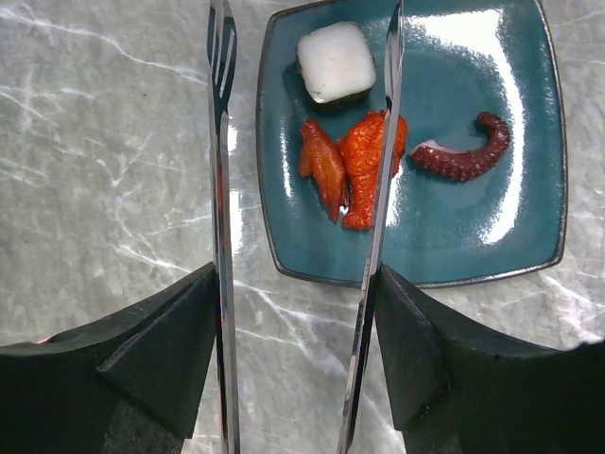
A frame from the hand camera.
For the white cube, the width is 4.2 centimeters.
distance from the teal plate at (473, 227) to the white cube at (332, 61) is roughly 13.0 centimeters
